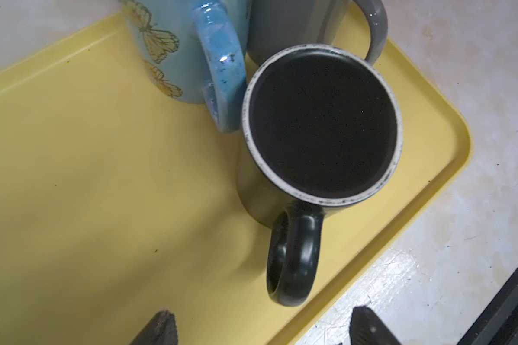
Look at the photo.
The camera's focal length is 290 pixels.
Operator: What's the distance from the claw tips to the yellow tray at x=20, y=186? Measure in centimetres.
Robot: 20cm
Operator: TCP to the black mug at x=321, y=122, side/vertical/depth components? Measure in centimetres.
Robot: right: 3cm; up: 4cm; forward: 7cm
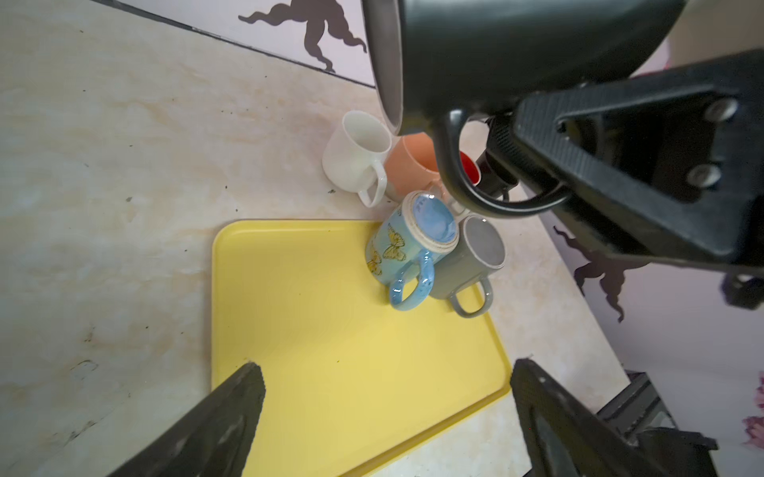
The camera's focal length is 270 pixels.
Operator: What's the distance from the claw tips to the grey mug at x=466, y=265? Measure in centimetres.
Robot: 27cm
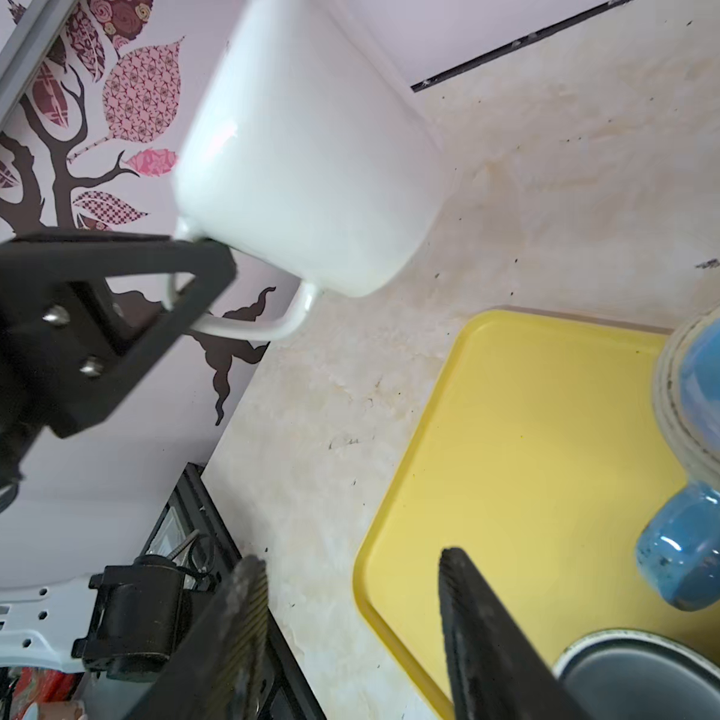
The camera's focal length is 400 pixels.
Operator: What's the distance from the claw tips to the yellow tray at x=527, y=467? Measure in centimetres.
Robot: 24cm
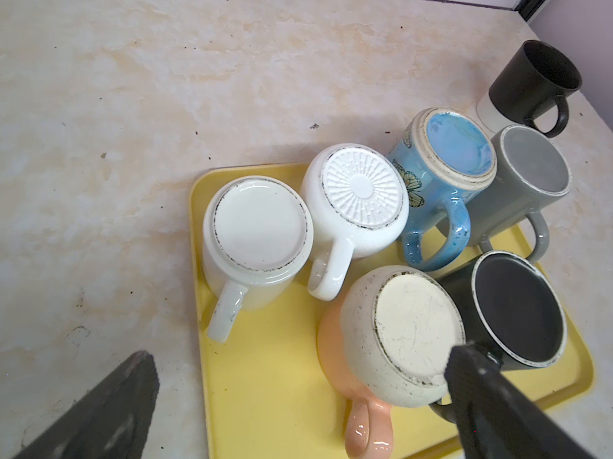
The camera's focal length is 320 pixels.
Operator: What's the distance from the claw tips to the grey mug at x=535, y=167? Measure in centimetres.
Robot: 30cm
